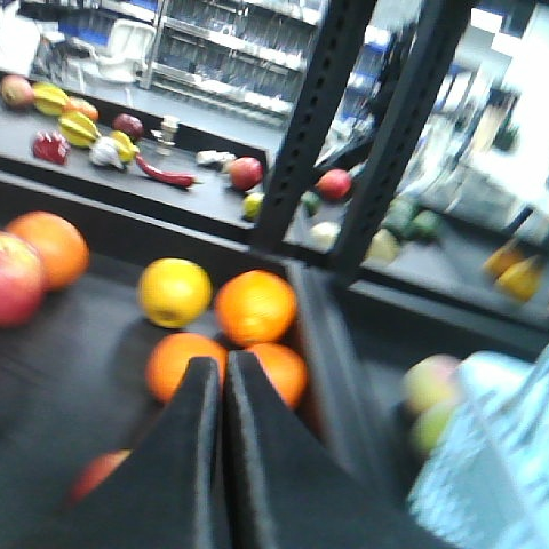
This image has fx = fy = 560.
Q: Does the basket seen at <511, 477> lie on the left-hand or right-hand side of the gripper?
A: Right
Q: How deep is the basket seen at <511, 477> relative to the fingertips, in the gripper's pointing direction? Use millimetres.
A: 191 millimetres
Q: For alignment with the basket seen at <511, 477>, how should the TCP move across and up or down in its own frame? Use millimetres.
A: Right by 194 millimetres, then down by 206 millimetres
